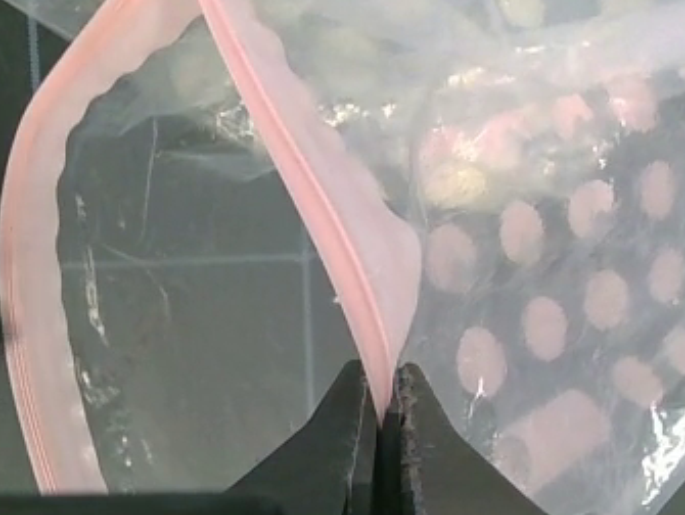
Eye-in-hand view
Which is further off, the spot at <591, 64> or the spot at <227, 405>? spot at <227, 405>
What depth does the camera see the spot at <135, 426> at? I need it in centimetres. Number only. 34
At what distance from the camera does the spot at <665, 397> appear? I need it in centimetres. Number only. 32
